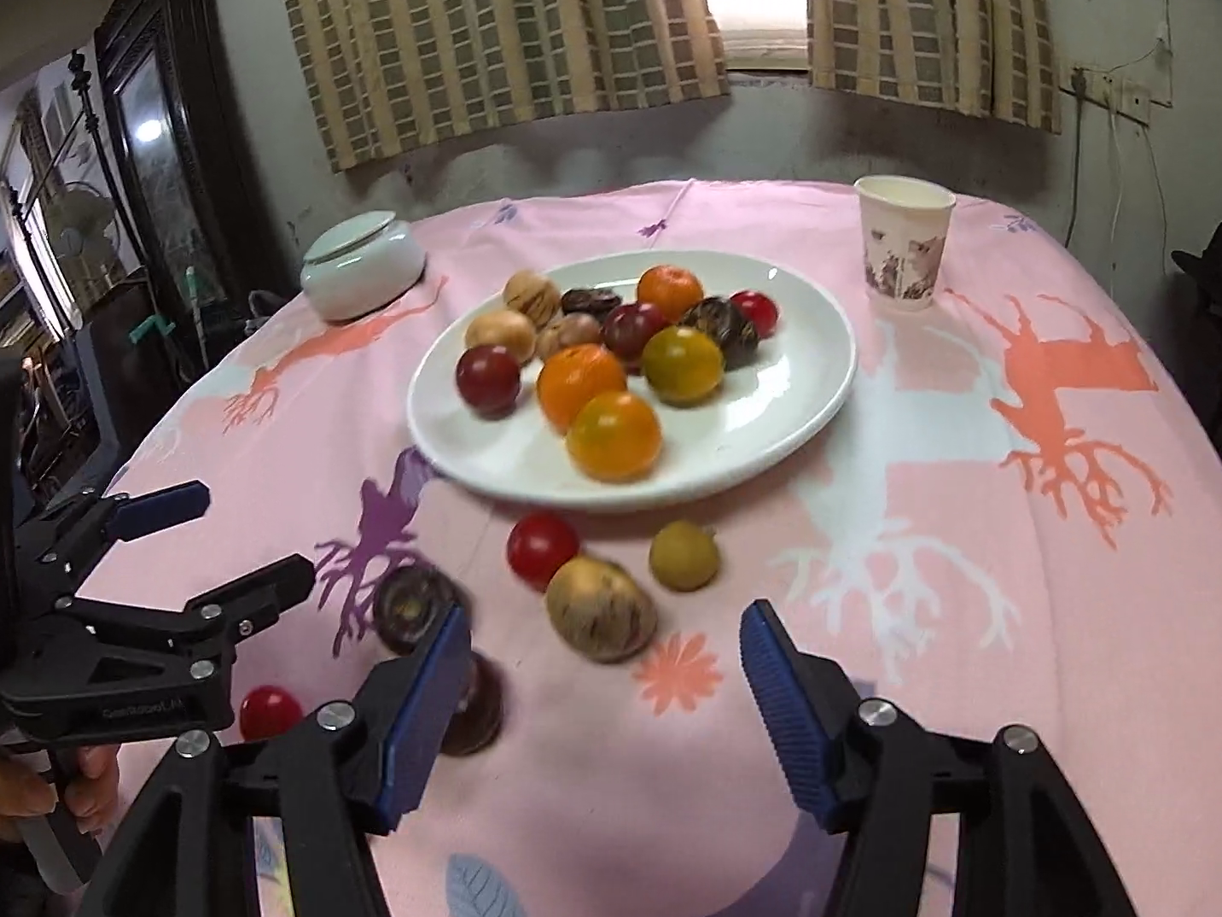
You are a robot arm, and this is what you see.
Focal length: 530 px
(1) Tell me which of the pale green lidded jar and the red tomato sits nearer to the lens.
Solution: the red tomato
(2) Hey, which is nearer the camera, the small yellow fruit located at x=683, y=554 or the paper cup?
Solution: the small yellow fruit
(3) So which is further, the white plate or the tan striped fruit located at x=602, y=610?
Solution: the white plate
